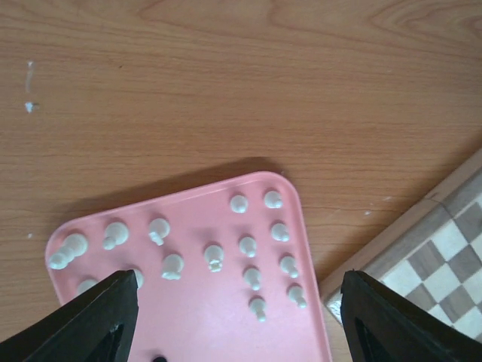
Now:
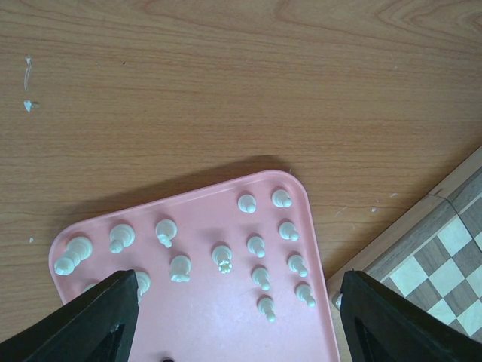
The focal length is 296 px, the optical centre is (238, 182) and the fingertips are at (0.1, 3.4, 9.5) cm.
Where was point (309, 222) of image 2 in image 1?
[300, 223]
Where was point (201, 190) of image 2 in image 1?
[194, 190]
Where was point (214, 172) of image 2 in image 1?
[207, 172]
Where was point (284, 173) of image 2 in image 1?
[276, 175]
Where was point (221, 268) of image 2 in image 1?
[211, 267]
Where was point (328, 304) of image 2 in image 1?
[320, 306]
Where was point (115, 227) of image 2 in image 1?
[110, 224]
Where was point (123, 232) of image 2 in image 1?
[116, 230]
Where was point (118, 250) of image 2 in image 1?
[110, 247]
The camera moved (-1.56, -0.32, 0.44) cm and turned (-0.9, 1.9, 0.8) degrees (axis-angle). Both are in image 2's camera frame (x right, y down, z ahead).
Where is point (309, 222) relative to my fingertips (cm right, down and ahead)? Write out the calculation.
In image 1: (300, 223)
Lens distortion: small
With the camera's turn undone = (300, 223) rotated by (0.9, -1.9, -0.8) degrees = (290, 217)
Disparity in x = 290 − 309 = -19 px
Pixels from centre = 290 − 238 = 52 px
Depth = (focal length × move right − pixels from centre × move ahead) ÷ disparity = (296 × (-1.56) − 52 × 0.44) ÷ (-19) = (-461.76 − 22.88) ÷ (-19) = -484.64 ÷ (-19) = 25.5 cm
Right of the camera = (x − centre x) × depth ÷ focal length = (309 − 238) × 25.5 ÷ 296 = 6.1 cm
Down from the camera = (y − centre y) × depth ÷ focal length = (222 − 182) × 25.5 ÷ 296 = 3.4 cm
Offset = (right, down, depth) − fingertips = (6.1, 3.4, 25.5) − (0.1, 3.4, 9.5) = (6.0, 0.0, 16.0) cm
Is that point where the fingertips would close? no
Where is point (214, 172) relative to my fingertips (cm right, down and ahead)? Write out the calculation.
In image 1: (207, 172)
Lens distortion: small
With the camera's turn undone = (207, 172) rotated by (0.9, -1.9, -0.8) degrees = (197, 168)
Disparity in x = 197 − 214 = -17 px
Pixels from centre = 197 − 238 = -41 px
Depth = (focal length × move right − pixels from centre × move ahead) ÷ disparity = (296 × (-1.56) − (-41) × 0.44) ÷ (-17) = (-461.76 − (-18.04)) ÷ (-17) = -443.72 ÷ (-17) = 26.1 cm
Right of the camera = (x − centre x) × depth ÷ focal length = (214 − 238) × 26.1 ÷ 296 = -2.1 cm
Down from the camera = (y − centre y) × depth ÷ focal length = (172 − 182) × 26.1 ÷ 296 = -0.9 cm
Offset = (right, down, depth) − fingertips = (-2.1, -0.9, 26.1) − (0.1, 3.4, 9.5) = (-2.2, -4.3, 16.6) cm
Is that point where the fingertips would close? no
